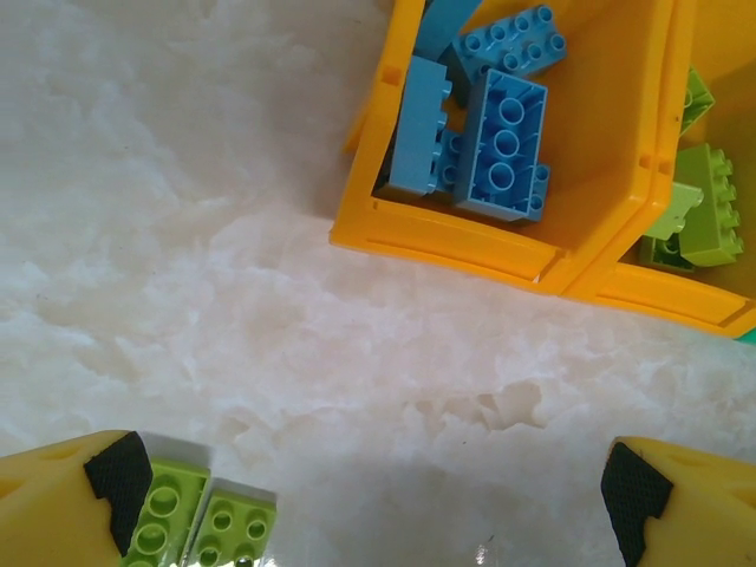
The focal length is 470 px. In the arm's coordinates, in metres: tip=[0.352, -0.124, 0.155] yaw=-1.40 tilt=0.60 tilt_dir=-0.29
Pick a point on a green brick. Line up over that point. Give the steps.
Green brick: pixel (238, 522)
Going straight down, the gripper lands at: (288, 377)
Gap right in the image ≈ -0.023 m
Gap up in the image ≈ -0.064 m
Image right, in the arm's axes = (cos(yaw), sin(yaw)) = (cos(-1.40), sin(-1.40)) = (0.170, -0.985)
Image up, in the arm's axes = (-sin(yaw), cos(yaw)) = (0.985, 0.170)
Move = gap right × image right + gap up × image up = -0.023 × (0.170, -0.985) + (-0.064) × (0.985, 0.170) = (-0.067, 0.012) m
Goal = tip + move = (0.352, -0.124) + (-0.067, 0.012) = (0.285, -0.112) m
Distance to move = √((-0.067)² + 0.012²) = 0.068 m
Lined up before moving (within 0.02 m)? 0.068 ≥ 0.02, so no
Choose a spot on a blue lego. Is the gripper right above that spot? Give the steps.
Blue lego: pixel (502, 182)
Going straight down, the gripper lands at: (288, 377)
Gap right in the image ≈ 0.095 m
Gap up in the image ≈ 0.095 m
Image right, in the arm's axes = (cos(yaw), sin(yaw)) = (cos(-1.40), sin(-1.40)) = (0.170, -0.985)
Image up, in the arm's axes = (-sin(yaw), cos(yaw)) = (0.985, 0.170)
Move = gap right × image right + gap up × image up = 0.095 × (0.170, -0.985) + 0.095 × (0.985, 0.170) = (0.110, -0.077) m
Goal = tip + move = (0.352, -0.124) + (0.110, -0.077) = (0.462, -0.201) m
Distance to move = √(0.110² + (-0.077)²) = 0.134 m
Lined up (within 0.02 m)? 0.134 ≥ 0.02, so no
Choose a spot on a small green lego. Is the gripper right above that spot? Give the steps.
Small green lego: pixel (710, 242)
Going straight down, the gripper lands at: (288, 377)
Gap right in the image ≈ 0.217 m
Gap up in the image ≈ 0.072 m
Image right, in the arm's axes = (cos(yaw), sin(yaw)) = (cos(-1.40), sin(-1.40)) = (0.170, -0.985)
Image up, in the arm's axes = (-sin(yaw), cos(yaw)) = (0.985, 0.170)
Move = gap right × image right + gap up × image up = 0.217 × (0.170, -0.985) + 0.072 × (0.985, 0.170) = (0.108, -0.202) m
Goal = tip + move = (0.352, -0.124) + (0.108, -0.202) = (0.460, -0.326) m
Distance to move = √(0.108² + (-0.202)²) = 0.229 m
Lined up (within 0.02 m)? 0.229 ≥ 0.02, so no
